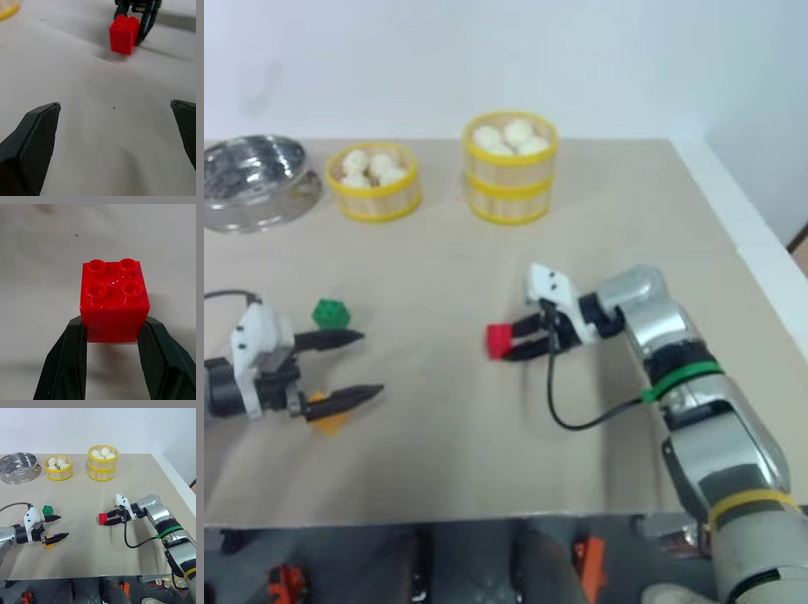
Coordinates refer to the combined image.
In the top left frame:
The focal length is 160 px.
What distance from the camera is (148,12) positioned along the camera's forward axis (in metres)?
0.222

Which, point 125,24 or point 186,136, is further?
point 125,24

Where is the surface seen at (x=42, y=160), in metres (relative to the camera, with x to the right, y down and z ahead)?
(-0.025, 0.028, 0.073)

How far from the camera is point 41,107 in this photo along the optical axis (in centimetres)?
8.8

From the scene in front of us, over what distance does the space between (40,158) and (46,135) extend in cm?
1.1

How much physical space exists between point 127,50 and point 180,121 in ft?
0.495

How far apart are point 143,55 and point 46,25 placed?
0.674 feet

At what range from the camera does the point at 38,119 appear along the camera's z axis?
0.242 ft

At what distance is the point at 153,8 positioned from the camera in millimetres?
221

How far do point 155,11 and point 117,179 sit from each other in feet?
0.722

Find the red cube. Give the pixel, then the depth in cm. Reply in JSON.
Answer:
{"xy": [125, 35], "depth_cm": 20.3}

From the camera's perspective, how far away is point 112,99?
187 millimetres

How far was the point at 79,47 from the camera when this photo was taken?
0.845ft

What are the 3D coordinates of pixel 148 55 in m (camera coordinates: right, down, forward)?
(0.074, -0.064, 0.235)

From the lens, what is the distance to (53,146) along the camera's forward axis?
3.42 inches

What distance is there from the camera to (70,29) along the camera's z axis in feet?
0.978

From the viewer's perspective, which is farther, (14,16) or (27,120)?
(14,16)
